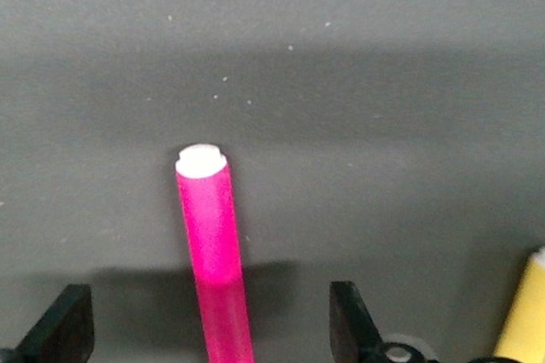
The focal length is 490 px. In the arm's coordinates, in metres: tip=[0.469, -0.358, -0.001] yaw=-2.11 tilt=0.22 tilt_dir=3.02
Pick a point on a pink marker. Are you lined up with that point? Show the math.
Pink marker: pixel (216, 272)
Where the gripper would land: (212, 322)
Gap right in the image ≈ 0.002 m
Gap up in the image ≈ 0.021 m
Image right, in the arm's axes = (cos(yaw), sin(yaw)) = (cos(-2.11), sin(-2.11)) = (-0.513, -0.858)
Image up, in the arm's axes = (-sin(yaw), cos(yaw)) = (0.858, -0.513)
Move = gap right × image right + gap up × image up = 0.002 × (-0.513, -0.858) + 0.021 × (0.858, -0.513) = (0.017, -0.012) m
New position = tip + move = (0.469, -0.358) + (0.017, -0.012) = (0.486, -0.370) m
Distance to move = √(0.017² + (-0.012)²) = 0.021 m
Lined up (within 0.02 m)? 0.021 ≥ 0.02, so no
